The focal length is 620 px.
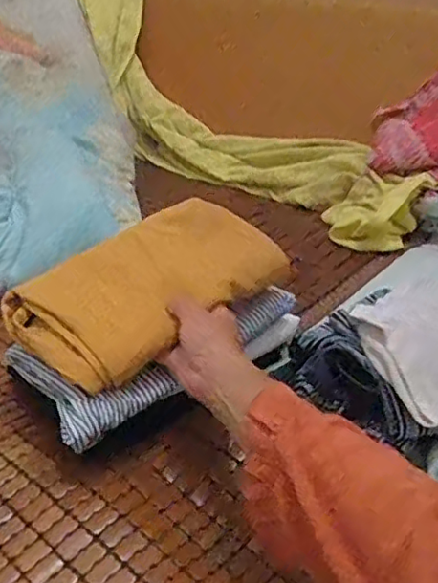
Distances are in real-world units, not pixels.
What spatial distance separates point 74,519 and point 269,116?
988mm

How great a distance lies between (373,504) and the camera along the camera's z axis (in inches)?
13.20

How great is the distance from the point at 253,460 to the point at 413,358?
0.197m

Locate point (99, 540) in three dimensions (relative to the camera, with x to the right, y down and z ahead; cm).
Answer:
(-9.4, 19.7, 48.8)

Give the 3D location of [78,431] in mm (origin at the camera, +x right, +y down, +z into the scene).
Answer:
(-118, 118, 524)

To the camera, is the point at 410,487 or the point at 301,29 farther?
the point at 301,29

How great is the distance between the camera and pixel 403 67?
0.881m

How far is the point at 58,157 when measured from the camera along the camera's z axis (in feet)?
2.827

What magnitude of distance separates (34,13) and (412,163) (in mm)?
863

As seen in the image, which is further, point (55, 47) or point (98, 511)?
point (55, 47)

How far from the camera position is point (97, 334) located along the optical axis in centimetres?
55.1

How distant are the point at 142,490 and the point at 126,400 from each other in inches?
3.09

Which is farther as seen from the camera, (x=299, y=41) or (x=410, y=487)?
(x=299, y=41)

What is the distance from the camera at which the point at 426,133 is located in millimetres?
934

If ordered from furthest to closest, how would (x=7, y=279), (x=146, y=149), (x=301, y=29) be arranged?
(x=146, y=149)
(x=301, y=29)
(x=7, y=279)

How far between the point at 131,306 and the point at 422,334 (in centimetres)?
26.5

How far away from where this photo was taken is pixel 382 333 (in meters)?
0.539

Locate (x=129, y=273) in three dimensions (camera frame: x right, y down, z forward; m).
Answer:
(-0.087, -0.017, 0.603)

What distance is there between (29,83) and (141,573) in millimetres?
884

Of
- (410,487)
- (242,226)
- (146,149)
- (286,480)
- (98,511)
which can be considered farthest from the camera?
(146,149)

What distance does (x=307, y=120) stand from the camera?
3.971 feet

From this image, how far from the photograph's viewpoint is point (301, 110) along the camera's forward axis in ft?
3.914

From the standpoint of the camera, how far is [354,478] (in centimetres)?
35.4
